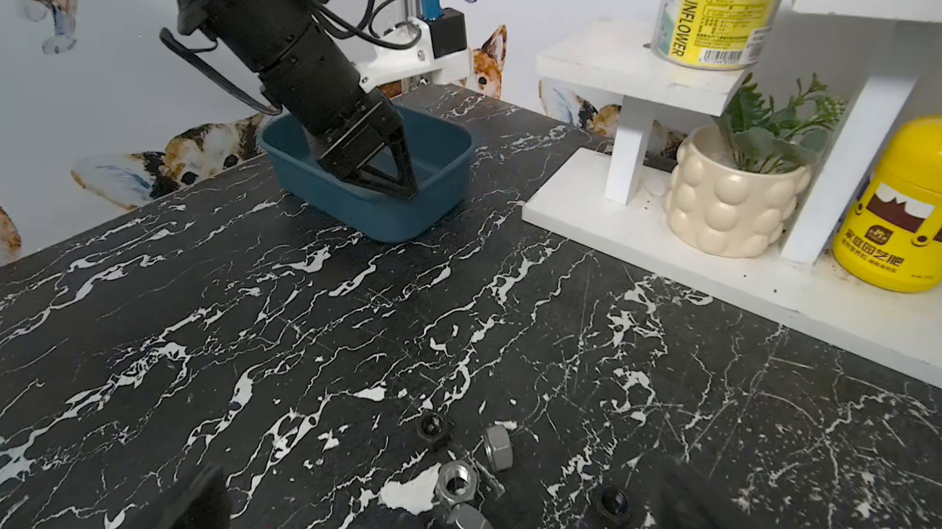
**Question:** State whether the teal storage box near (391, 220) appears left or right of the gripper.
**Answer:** left

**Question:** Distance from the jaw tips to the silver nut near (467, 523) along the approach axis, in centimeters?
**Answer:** 9 cm

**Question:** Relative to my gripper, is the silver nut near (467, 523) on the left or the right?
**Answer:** right

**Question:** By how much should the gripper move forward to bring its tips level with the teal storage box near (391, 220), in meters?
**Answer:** 0.34 m

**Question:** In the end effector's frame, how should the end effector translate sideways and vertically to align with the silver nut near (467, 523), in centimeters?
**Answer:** right by 1 cm / down by 16 cm

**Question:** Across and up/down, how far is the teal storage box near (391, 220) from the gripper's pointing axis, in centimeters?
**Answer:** left by 5 cm / down by 11 cm

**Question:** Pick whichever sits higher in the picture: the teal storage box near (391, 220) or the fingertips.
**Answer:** the teal storage box near (391, 220)

